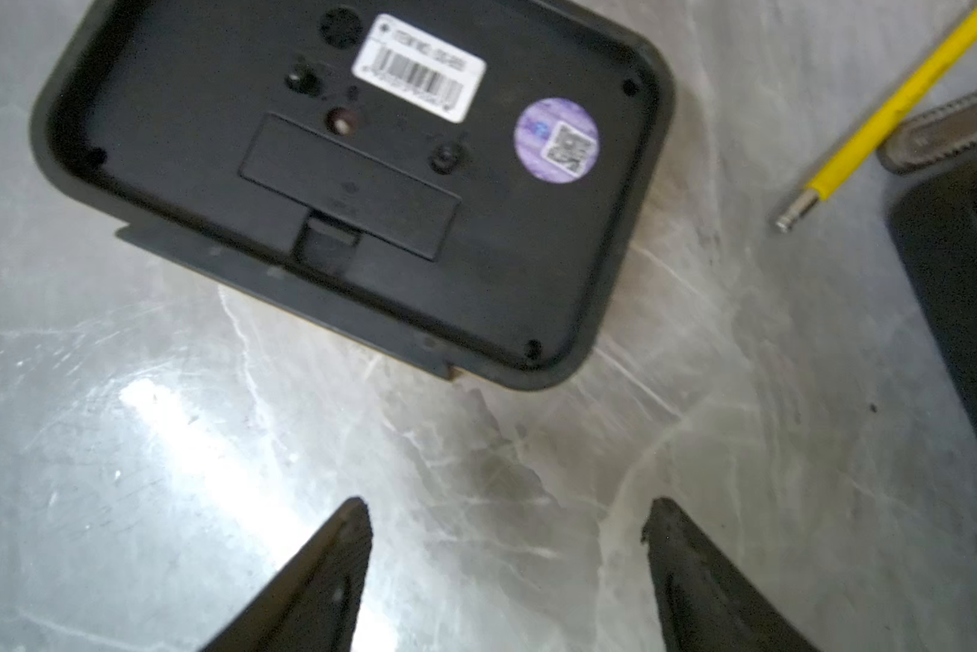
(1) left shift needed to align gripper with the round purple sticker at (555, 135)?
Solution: No
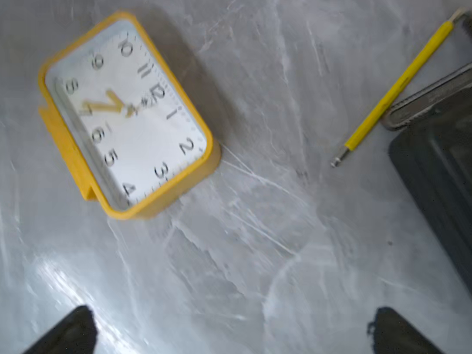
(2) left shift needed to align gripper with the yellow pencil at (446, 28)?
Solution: No
